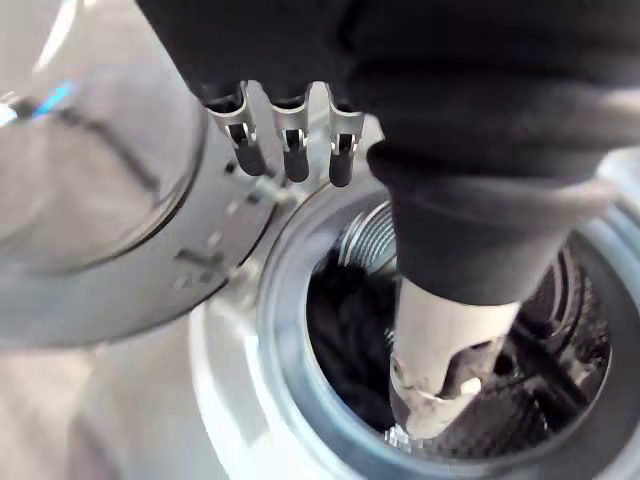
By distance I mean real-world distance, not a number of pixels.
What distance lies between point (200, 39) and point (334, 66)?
0.029 m

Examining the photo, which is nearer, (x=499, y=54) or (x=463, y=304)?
(x=499, y=54)

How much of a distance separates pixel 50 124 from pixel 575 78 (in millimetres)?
268

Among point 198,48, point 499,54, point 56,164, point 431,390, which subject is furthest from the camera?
point 56,164

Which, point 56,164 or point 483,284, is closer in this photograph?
point 483,284

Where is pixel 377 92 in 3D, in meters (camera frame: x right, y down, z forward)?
(0.009, -0.027, 0.053)

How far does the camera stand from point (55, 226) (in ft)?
0.655

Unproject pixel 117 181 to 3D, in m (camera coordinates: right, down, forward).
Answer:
(-0.141, -0.045, 0.202)

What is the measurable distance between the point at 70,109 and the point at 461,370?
26.3 cm

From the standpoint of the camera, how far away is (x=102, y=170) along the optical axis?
200 millimetres

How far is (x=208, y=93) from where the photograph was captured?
3.06 inches

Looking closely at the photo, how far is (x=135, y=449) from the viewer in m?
0.354

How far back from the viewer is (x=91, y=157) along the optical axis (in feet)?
0.652

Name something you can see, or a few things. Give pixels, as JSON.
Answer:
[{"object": "open drum", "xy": [360, 241]}, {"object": "washing machine", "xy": [226, 396]}]

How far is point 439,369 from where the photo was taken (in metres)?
0.083

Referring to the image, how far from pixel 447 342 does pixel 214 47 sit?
3.39 inches

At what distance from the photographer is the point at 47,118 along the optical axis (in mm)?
192

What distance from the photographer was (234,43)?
61 millimetres
